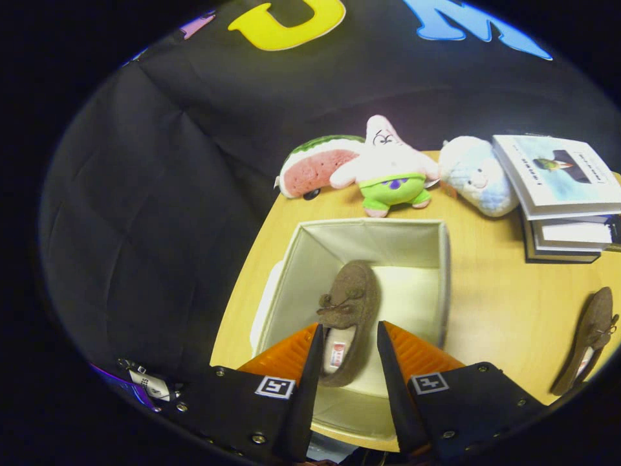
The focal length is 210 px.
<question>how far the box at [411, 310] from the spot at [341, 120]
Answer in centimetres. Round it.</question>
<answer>56cm</answer>
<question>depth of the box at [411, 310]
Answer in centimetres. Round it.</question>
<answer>29cm</answer>
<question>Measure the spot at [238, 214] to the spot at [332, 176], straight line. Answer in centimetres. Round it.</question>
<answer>60cm</answer>
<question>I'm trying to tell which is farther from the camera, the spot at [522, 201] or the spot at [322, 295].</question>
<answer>The spot at [322, 295]</answer>
